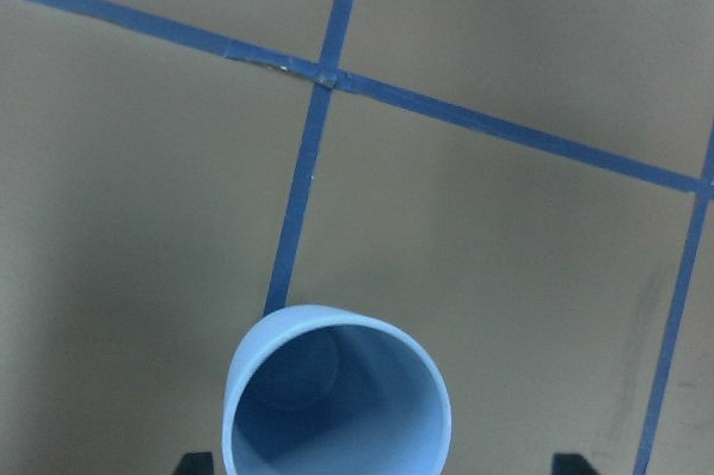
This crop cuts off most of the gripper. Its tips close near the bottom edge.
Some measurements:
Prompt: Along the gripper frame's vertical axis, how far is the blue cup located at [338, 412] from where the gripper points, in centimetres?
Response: Down 2.5 centimetres.

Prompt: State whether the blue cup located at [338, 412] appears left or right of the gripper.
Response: Left.

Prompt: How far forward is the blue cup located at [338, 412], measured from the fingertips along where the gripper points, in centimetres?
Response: 10.7 centimetres.

